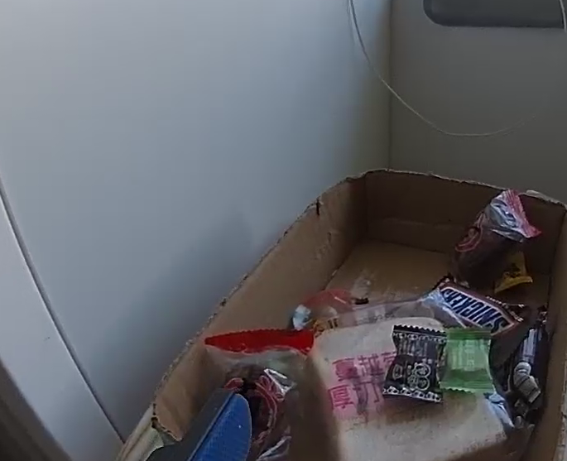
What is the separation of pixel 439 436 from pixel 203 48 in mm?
267

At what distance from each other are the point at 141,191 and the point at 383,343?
6.34 inches

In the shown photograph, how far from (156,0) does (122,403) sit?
0.23 metres

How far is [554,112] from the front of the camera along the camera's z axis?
0.62 metres

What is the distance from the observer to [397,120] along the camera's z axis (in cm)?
74.0

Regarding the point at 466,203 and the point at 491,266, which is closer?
the point at 491,266

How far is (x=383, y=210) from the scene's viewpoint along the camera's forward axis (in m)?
0.39

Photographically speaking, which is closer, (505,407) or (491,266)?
(505,407)

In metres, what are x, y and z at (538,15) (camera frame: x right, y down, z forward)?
(0.319, -0.293, 0.569)

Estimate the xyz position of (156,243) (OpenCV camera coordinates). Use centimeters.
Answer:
(-7.9, 0.7, 30.9)

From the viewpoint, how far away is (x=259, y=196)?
0.42 m

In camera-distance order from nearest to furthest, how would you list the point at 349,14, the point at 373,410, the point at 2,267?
the point at 2,267 → the point at 373,410 → the point at 349,14

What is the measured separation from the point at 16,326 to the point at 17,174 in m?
0.07

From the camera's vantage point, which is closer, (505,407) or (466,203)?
(505,407)

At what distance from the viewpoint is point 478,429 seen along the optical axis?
0.20 meters

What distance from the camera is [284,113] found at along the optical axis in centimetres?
44.0

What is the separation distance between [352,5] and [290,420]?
453 millimetres

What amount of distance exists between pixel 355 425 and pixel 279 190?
0.27 meters

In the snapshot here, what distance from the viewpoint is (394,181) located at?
37.5 centimetres

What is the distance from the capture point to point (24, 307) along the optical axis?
21.3 centimetres

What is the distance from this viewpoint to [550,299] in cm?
30.0

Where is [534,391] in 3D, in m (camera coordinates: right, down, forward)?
(0.119, 0.079, 0.216)

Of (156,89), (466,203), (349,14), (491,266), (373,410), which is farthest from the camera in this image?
(349,14)
